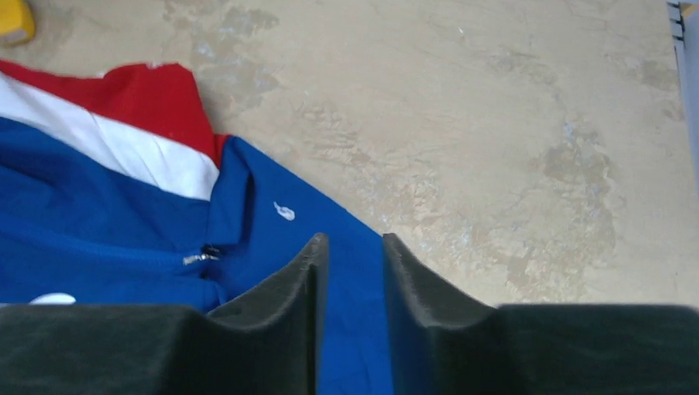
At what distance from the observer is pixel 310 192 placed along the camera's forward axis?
32.9 centimetres

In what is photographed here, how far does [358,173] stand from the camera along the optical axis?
1.239ft

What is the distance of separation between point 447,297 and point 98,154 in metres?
0.308

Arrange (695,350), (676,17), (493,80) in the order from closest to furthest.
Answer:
1. (695,350)
2. (493,80)
3. (676,17)

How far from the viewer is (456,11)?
0.457 m

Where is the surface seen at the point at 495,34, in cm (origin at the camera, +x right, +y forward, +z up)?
(17.9, 45.1, 19.9)

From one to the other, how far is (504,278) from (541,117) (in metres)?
0.194

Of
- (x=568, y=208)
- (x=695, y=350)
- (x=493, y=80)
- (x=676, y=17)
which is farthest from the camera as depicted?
(x=676, y=17)

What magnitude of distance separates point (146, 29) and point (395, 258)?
43.0 cm

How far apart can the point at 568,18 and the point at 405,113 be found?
0.881ft

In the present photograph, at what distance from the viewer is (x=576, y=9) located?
1.564 ft

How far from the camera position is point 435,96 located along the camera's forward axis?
0.415 meters

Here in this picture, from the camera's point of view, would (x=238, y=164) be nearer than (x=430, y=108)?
Yes

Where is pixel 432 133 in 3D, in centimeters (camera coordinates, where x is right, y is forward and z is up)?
(8.9, 39.9, 6.9)

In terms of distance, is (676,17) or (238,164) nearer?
(238,164)

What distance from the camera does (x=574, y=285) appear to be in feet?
1.174

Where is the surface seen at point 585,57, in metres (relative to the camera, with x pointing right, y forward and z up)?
(0.292, 0.452, 0.174)

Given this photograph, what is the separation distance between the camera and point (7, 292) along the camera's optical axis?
0.908 ft

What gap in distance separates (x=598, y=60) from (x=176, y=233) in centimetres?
51.2

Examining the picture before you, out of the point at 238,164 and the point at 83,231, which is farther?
the point at 238,164

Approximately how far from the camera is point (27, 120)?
27.7 centimetres

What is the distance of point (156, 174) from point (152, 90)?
0.083 meters

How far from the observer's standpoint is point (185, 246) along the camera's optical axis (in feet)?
0.992
